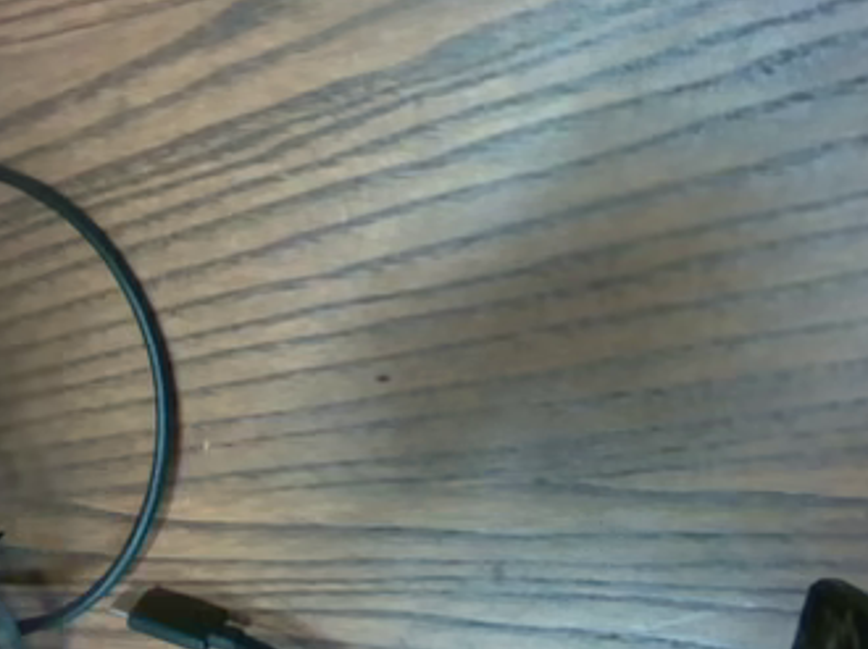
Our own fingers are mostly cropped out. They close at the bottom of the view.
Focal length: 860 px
Prompt: Operator question: is the small connector at (180, 618) to the gripper's left in this view?
Response: Yes

Prompt: what's the forward distance to the small connector at (180, 618) from the fingertips along the gripper's pointing direction
Use cm. Answer in a sentence.
Response: Counting only the direction the gripper points, the small connector at (180, 618) is ahead of the jaw tips by 9.6 cm.

